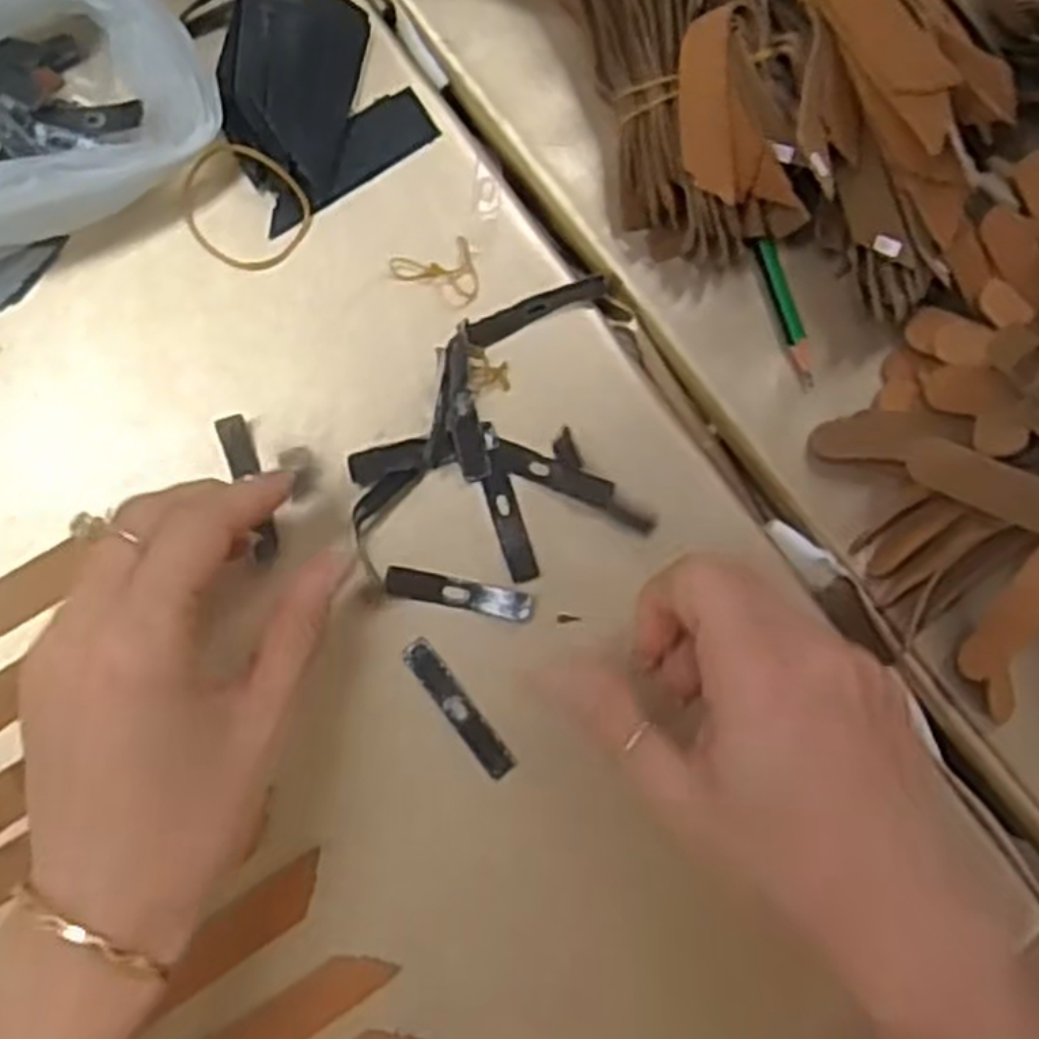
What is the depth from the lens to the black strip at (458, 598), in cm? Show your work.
Edges: (381, 579), (535, 610)
True size across the line of sight ~ 5.5 cm
Apparent size = sqrt((535 - 381)**2 + (610 - 579)**2) = 157 px
Focal length ~ 1040 px
Distance from the camera = focal length * true size / apparent size = 1040 * 5.5 / 157 = 36.4 cm
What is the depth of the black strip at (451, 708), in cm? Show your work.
Edges: (409, 643), (508, 774)
True size across the line of sight ~ 5.7 cm
Apparent size = sqrt((508 - 409)**2 + (774 - 643)**2) = 164 px
Distance from the camera = focal length * true size / apparent size = 1040 * 5.7 / 164 = 36.1 cm
